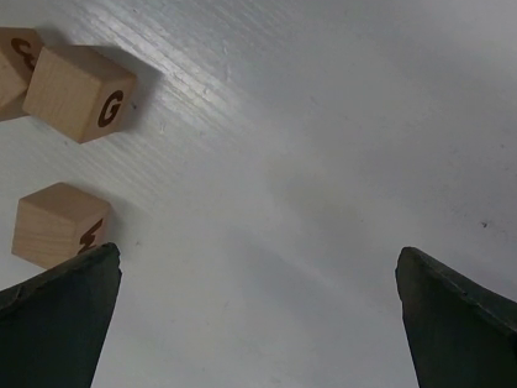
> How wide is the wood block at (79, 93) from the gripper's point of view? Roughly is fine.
About 4 cm
